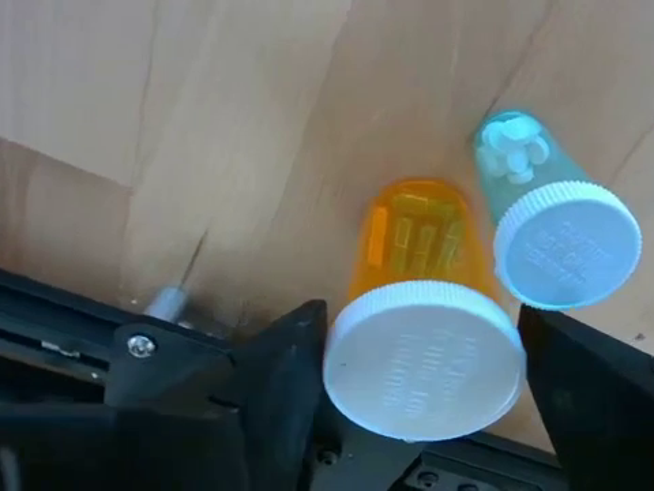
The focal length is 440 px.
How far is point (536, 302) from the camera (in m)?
0.09
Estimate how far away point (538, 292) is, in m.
0.09
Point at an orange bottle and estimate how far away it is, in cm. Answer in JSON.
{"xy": [425, 349], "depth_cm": 9.4}
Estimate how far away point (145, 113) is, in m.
0.14
